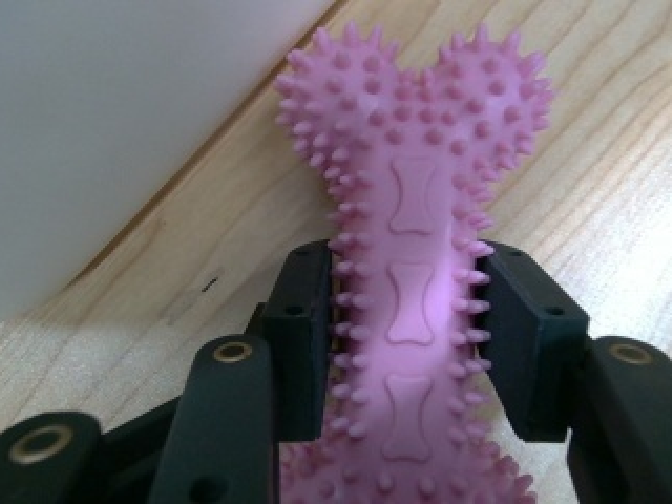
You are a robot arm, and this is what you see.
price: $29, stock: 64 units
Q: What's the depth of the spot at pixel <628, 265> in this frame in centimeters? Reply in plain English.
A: From the lens, the spot at pixel <628, 265> is about 10.8cm away.
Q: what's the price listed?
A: it's $29
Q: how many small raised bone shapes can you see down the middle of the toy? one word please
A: three
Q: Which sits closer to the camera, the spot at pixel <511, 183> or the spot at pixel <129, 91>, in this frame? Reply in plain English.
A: Between the spot at pixel <511, 183> and the spot at pixel <129, 91>, the one closer to the camera is the spot at pixel <129, 91>.
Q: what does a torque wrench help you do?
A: it lets you tighten a bolt or nut to a specific torque.
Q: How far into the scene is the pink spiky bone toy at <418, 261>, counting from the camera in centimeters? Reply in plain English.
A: From the lens, the pink spiky bone toy at <418, 261> is about 7.6cm away.
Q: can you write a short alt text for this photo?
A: a pink bone-shaped toy with soft-looking spikes held between two black gripper fingers.
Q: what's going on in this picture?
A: a black gripper is closed around a pink, spiky, bone-shaped toy over a light wood surface.
